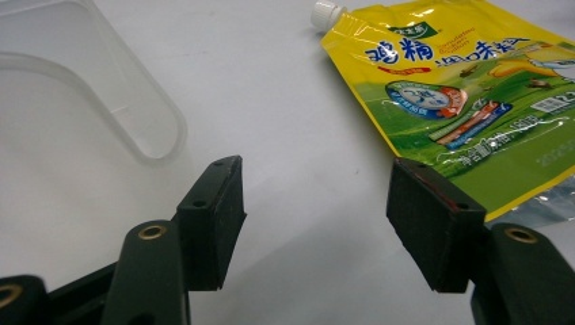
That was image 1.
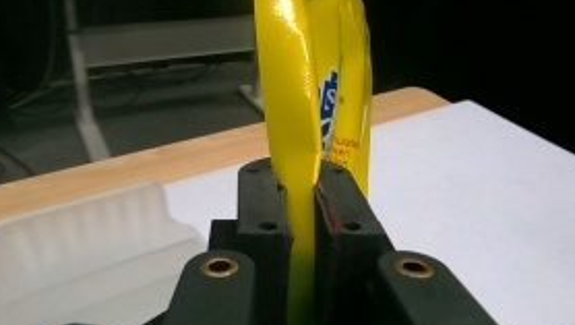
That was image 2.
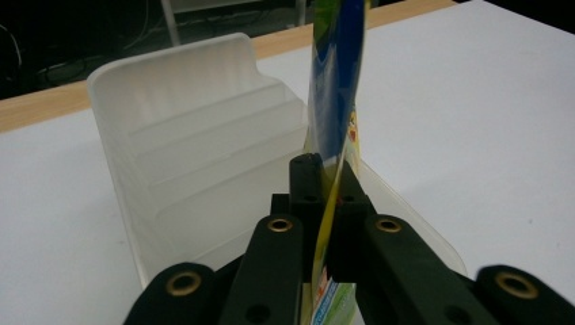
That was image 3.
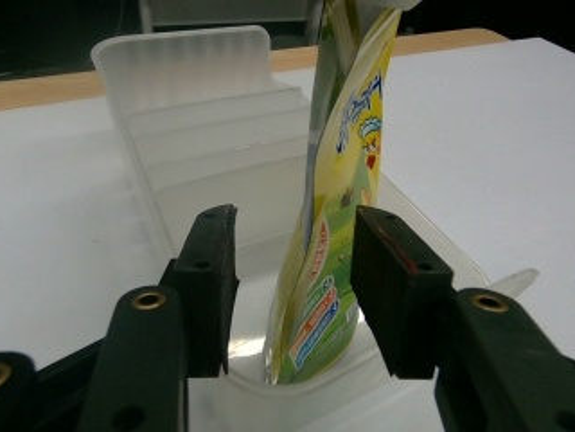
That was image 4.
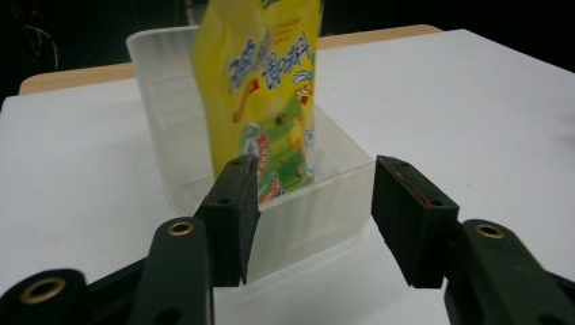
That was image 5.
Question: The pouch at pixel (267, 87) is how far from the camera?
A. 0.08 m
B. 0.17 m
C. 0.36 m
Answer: B.

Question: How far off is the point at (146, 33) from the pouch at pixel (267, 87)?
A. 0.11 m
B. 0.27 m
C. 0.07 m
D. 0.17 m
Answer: D.

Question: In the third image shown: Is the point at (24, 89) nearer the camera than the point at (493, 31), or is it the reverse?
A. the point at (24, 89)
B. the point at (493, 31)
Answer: B.

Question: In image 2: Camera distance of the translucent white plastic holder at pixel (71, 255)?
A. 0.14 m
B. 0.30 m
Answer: B.

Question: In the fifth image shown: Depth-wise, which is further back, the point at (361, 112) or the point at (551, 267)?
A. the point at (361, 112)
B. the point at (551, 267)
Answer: A.

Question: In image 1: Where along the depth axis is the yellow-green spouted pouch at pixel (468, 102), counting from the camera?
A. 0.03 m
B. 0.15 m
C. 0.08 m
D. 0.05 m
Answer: B.

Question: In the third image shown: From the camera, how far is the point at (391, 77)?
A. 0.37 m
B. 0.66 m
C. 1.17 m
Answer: A.

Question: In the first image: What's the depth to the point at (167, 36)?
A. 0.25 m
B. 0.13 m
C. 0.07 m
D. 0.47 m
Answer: A.

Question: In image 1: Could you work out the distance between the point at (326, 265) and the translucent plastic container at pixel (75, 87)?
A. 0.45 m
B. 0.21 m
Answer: B.

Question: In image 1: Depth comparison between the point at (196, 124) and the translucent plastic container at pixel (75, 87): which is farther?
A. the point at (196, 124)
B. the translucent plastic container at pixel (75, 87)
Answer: B.

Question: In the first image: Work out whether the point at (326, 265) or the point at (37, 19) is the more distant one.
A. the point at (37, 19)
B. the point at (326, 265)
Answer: A.

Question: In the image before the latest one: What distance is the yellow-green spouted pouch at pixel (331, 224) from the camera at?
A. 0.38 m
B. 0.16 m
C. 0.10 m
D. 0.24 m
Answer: B.

